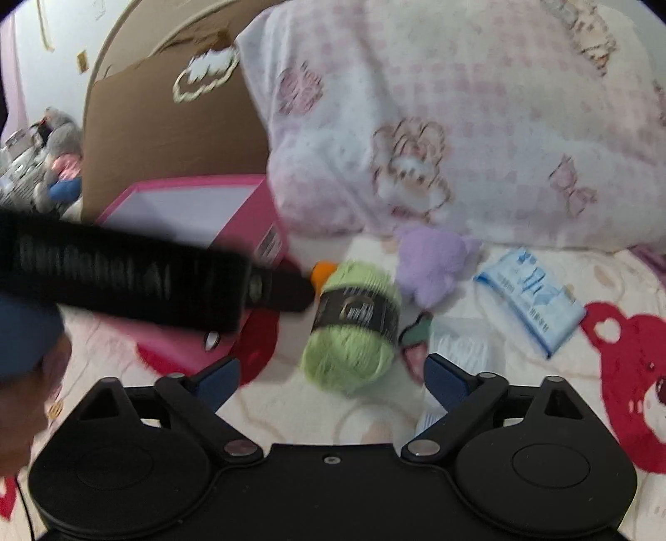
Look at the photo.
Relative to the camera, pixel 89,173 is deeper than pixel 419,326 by 23.3 centimeters.
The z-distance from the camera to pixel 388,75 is 31.4 centimeters.
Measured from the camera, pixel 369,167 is 34.9 centimeters away.
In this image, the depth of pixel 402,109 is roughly 32.7 centimeters.
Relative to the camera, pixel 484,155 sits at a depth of 31.1 centimeters.
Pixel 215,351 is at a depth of 29.4 centimeters.
